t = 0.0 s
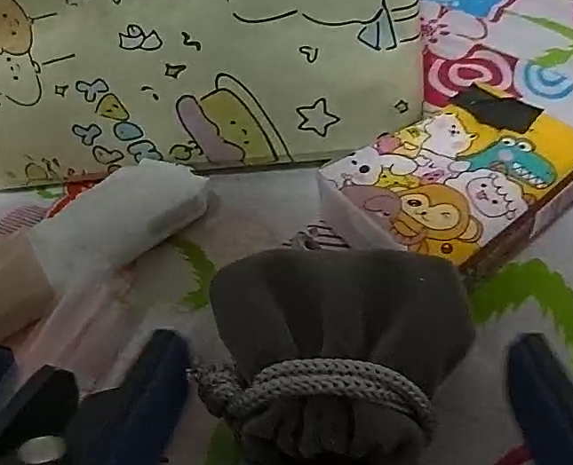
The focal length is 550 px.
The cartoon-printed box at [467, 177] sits 14.2 cm from the camera.
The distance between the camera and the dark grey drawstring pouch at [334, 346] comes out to 10.4 cm.
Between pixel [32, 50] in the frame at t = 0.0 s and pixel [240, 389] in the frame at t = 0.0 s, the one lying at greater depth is pixel [32, 50] in the frame at t = 0.0 s.
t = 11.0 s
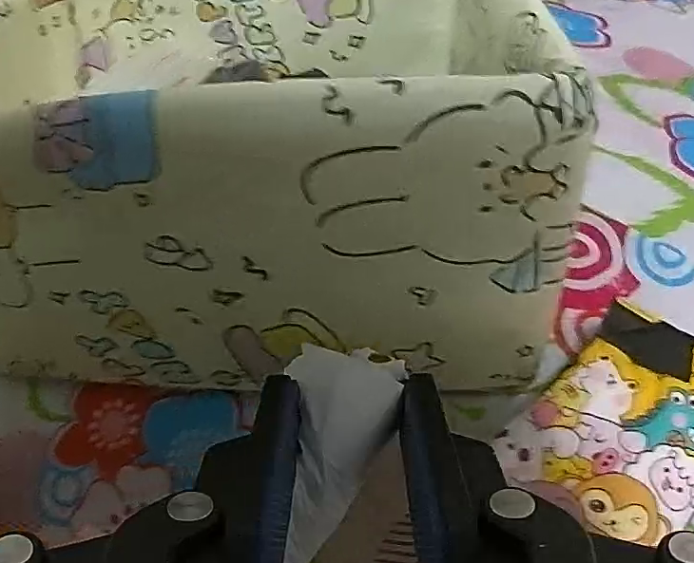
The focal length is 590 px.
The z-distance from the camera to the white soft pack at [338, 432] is 11.2 cm.
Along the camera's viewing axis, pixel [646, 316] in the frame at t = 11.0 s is 14.8 cm out.
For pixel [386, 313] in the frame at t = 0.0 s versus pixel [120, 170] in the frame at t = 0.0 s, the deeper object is pixel [120, 170] in the frame at t = 0.0 s.
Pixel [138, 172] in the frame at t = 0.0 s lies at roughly 18.3 cm from the camera.
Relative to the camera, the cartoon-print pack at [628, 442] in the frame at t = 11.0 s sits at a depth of 12.3 cm.
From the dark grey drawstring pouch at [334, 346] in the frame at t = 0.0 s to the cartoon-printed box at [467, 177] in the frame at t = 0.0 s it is 6.7 cm.
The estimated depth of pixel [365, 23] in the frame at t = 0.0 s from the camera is 15.2 cm.
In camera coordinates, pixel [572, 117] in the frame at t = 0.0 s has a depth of 18.9 cm.
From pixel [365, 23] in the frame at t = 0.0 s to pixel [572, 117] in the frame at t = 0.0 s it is 9.7 cm.
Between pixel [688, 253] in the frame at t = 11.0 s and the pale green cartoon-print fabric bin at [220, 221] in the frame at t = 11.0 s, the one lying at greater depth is pixel [688, 253] in the frame at t = 11.0 s.
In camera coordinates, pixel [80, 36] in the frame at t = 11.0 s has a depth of 22.6 cm.
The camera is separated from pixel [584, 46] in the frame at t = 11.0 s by 32.7 cm.
